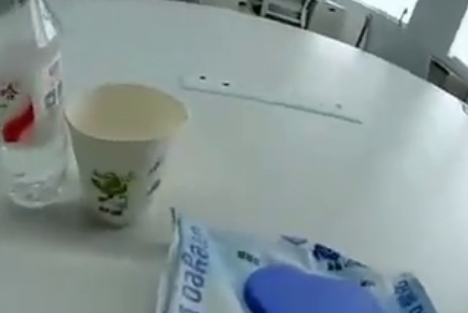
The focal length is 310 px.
The estimate for the length of the paper cup seen at (122, 124) is eighty-nine millimetres.
